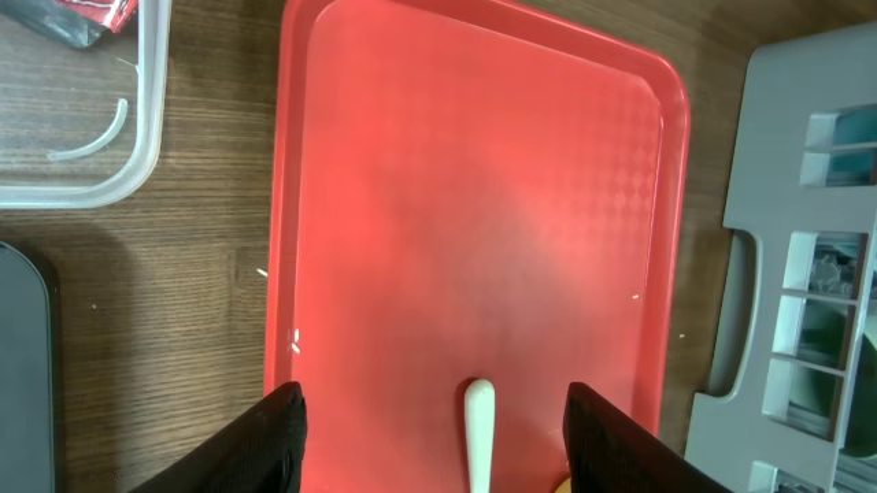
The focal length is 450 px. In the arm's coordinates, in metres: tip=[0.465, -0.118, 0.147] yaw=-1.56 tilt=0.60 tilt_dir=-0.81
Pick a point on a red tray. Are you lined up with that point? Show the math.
Red tray: pixel (483, 125)
Where the gripper would land if it went straight down: (306, 294)
Error right in the picture ≈ 0.106 m
Error up in the picture ≈ 0.098 m
Picture right, in the arm's axes = (cos(yaw), sin(yaw)) = (cos(-1.56), sin(-1.56)) = (0.011, -1.000)
Picture up, in the arm's axes = (-sin(yaw), cos(yaw)) = (1.000, 0.011)
Move = error right × picture right + error up × picture up = 0.106 × (0.011, -1.000) + 0.098 × (1.000, 0.011) = (0.099, -0.105) m
Target = tip + move = (0.465, -0.118) + (0.099, -0.105) = (0.564, -0.223) m
Distance to move = √(0.099² + (-0.105)²) = 0.144 m
Lined up (within 0.02 m)? 0.144 ≥ 0.02, so no
